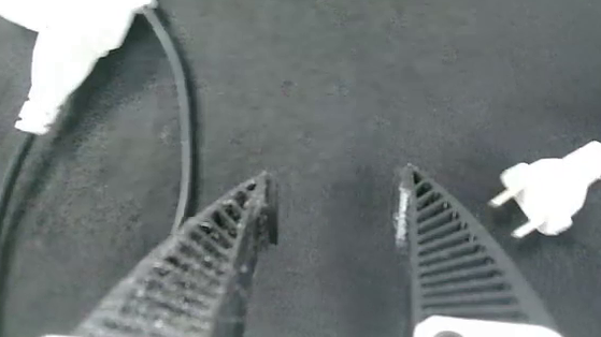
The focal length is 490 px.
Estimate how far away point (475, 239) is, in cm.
10.4
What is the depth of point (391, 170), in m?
0.170
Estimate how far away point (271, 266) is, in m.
0.160
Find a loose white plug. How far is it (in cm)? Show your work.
Location: (547, 190)
Opposite edges: (547, 159), (568, 227)
Apparent span = √((568 - 547)² + (227 - 159)²) = 71 px
True span ≈ 2.2 cm
Distance from the camera = focal length · true span / apparent span = 490 · 2.2 / 71 = 15.2 cm
